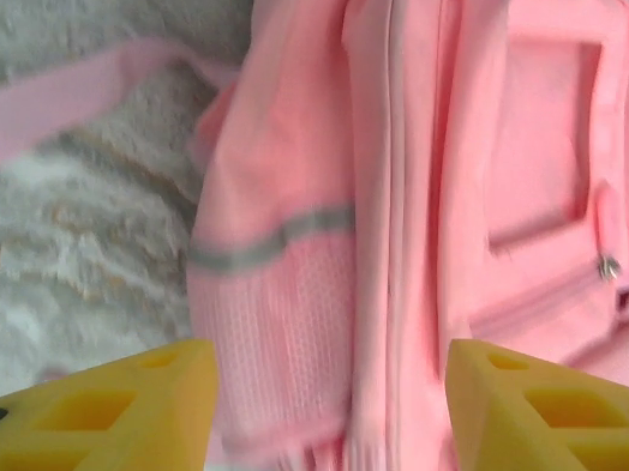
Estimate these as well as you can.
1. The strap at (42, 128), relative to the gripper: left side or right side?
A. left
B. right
A.
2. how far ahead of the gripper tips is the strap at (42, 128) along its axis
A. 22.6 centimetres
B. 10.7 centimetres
B.
